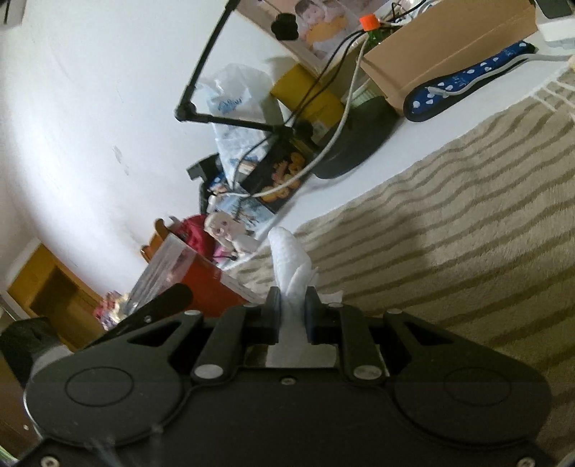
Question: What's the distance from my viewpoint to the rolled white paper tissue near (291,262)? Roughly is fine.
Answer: 14 centimetres

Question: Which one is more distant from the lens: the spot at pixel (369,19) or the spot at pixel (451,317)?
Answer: the spot at pixel (369,19)

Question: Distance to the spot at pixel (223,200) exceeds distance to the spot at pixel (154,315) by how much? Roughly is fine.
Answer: 31 centimetres

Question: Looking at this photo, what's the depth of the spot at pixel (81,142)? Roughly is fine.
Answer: 82 centimetres

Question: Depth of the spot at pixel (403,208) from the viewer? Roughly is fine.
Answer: 19 centimetres

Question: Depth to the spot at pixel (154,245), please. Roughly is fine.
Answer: 111 centimetres

